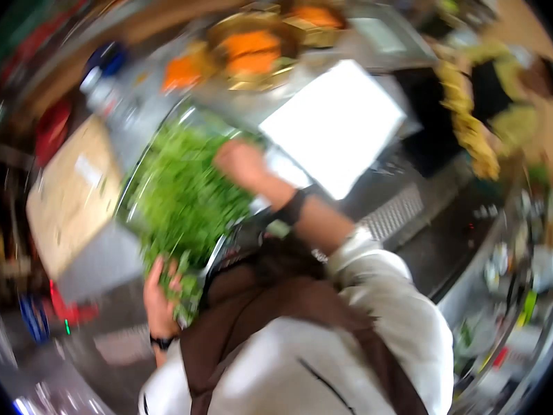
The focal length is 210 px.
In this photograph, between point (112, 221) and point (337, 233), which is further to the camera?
point (112, 221)

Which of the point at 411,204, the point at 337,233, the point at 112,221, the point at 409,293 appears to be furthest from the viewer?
the point at 411,204

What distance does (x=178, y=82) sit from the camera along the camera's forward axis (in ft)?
1.649

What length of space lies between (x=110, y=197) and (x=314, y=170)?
53.8 cm

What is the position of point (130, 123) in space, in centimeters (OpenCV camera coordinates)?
(-42.1, -24.1, 47.5)

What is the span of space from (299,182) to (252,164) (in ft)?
0.607

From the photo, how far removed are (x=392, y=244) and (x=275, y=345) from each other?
5.301 feet

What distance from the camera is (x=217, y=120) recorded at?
518mm

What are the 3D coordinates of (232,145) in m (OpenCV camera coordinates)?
(-0.081, -0.115, 0.379)

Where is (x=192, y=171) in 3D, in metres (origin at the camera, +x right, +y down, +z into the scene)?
(-0.187, -0.079, 0.441)

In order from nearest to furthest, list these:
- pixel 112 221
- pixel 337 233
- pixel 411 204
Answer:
1. pixel 337 233
2. pixel 112 221
3. pixel 411 204

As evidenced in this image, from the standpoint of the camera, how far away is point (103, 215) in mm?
426

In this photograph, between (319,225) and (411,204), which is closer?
(319,225)

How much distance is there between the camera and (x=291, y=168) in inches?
20.70

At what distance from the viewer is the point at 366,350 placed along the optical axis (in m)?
0.149

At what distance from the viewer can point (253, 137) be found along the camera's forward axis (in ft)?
1.687

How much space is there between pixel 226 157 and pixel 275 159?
17.1 cm

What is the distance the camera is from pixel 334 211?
0.361m

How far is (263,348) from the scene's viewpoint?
6.85 inches

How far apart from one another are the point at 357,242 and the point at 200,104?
1.686 ft

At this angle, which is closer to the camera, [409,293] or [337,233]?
[409,293]

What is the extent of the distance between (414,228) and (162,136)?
187.2 cm

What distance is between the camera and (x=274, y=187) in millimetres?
373
